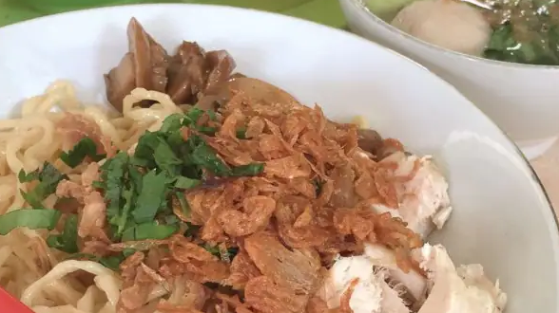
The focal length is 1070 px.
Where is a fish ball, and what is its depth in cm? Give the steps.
Position in the image: (446, 25)
Opposite edges: (398, 13), (490, 35)
Size in pixels = sqrt((490 - 398)^2 + (35 - 13)^2) = 95 px
True size: about 3.3 cm
Depth = focal length * true size / size in pixels = 1070 * 3.3 / 95 = 37.2 cm
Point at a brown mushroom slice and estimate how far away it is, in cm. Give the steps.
Position in the image: (249, 91)
Opposite edges: (201, 98), (298, 102)
Size in pixels = sqrt((298 - 201)^2 + (102 - 98)^2) = 97 px
True size: about 3.3 cm
Depth = focal length * true size / size in pixels = 1070 * 3.3 / 97 = 36.4 cm
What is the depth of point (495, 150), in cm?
32.9
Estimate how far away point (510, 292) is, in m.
0.309
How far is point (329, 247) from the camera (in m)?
0.319
